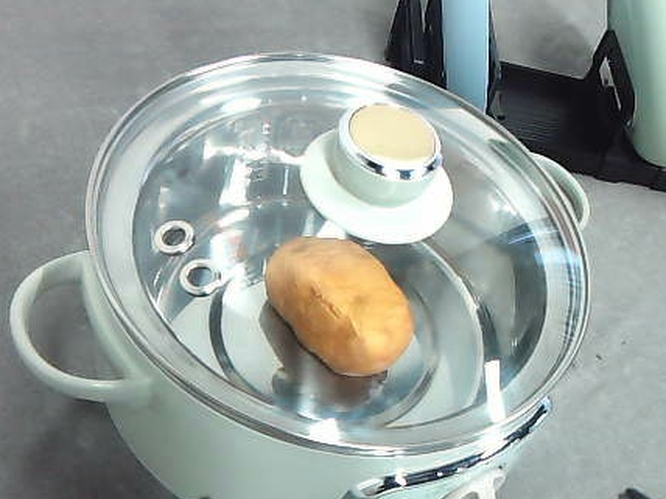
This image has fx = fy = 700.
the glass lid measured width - 23.8 cm
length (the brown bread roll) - 8.8 cm
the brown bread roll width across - 6.2 cm
